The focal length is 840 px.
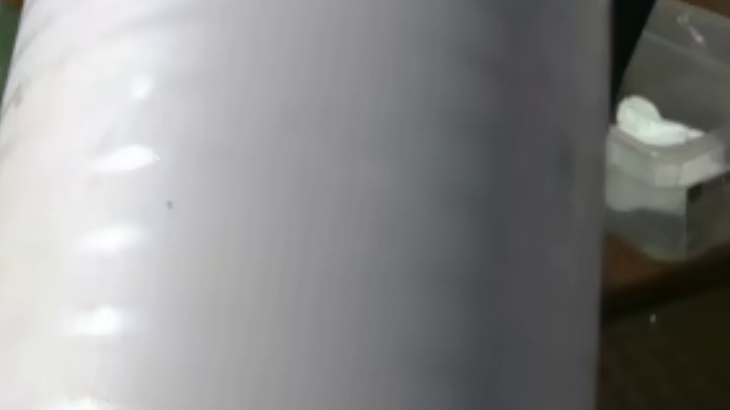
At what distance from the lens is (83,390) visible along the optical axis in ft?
0.198

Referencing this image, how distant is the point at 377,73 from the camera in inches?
2.64

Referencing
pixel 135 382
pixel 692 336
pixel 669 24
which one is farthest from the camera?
pixel 669 24

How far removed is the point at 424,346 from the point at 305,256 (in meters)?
0.011

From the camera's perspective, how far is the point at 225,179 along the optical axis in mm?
64

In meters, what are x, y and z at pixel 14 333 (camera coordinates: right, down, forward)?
(-0.029, 0.011, 0.066)

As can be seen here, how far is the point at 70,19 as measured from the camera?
0.246 feet

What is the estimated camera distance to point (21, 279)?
0.068 m

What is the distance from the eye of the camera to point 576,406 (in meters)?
0.074

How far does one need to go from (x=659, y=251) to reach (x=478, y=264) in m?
0.539

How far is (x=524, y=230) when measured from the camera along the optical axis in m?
0.071

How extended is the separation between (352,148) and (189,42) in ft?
0.054

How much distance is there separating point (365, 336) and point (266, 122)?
1.8 centimetres

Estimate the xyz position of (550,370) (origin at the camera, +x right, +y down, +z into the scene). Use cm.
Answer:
(1.5, 1.3, 7.1)

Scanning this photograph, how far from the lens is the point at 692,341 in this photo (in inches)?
20.49

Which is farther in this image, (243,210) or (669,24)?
(669,24)

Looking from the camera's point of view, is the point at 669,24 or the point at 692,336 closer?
the point at 692,336

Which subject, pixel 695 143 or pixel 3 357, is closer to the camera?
pixel 3 357

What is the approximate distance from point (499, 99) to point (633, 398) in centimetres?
46.2

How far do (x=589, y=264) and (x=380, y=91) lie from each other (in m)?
0.027

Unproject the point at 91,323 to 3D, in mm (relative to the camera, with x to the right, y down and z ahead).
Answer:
(-21, 9, 62)

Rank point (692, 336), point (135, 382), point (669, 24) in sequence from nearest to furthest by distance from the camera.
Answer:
point (135, 382)
point (692, 336)
point (669, 24)

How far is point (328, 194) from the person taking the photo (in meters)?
0.063
